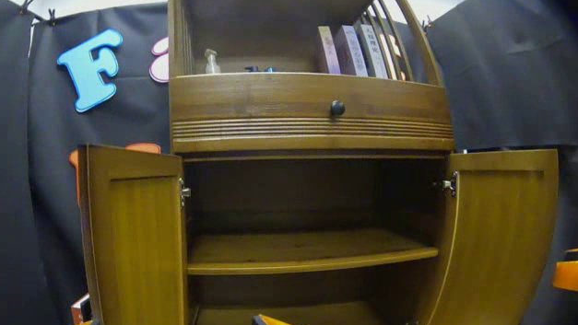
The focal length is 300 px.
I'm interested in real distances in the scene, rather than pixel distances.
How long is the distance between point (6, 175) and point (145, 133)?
1.555 feet

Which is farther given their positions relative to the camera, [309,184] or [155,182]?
[309,184]

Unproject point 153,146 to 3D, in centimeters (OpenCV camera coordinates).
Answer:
(-42.1, -6.3, 85.6)

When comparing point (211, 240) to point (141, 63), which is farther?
point (141, 63)

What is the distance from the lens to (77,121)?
2.573 ft

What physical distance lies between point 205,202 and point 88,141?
1.533ft

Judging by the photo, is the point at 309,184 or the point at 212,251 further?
the point at 309,184

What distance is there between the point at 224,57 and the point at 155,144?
0.38 meters

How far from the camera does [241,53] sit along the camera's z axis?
84.3 centimetres

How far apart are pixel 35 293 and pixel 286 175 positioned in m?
0.91

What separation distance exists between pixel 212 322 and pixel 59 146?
80.2 cm

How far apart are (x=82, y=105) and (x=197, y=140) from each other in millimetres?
649

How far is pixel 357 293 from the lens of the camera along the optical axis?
0.88 metres

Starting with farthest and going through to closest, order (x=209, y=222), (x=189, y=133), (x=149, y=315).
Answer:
(x=209, y=222) > (x=189, y=133) > (x=149, y=315)

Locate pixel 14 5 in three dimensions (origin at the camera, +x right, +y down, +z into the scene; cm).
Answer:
(-86.4, -72.0, 56.4)

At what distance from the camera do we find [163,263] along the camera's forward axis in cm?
35.4

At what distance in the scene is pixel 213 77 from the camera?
1.537 ft

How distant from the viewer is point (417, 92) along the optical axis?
1.756ft

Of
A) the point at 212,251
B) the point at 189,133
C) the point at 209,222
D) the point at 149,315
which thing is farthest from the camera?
the point at 209,222

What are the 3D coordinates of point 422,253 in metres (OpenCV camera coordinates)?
(0.294, 0.193, 0.546)

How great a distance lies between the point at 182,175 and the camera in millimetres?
449

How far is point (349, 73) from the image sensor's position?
29.51 inches

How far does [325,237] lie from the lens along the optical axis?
705mm
